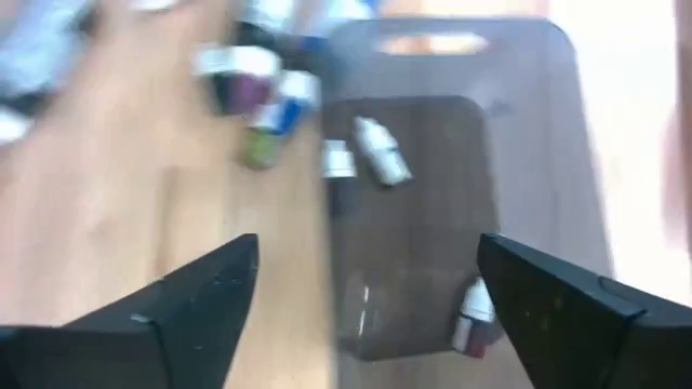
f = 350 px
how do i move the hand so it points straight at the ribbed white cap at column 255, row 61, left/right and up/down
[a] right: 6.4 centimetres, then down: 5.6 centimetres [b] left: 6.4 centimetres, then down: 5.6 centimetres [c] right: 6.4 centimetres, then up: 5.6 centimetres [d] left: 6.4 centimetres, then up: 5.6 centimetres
d
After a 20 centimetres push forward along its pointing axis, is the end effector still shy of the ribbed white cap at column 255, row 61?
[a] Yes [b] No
b
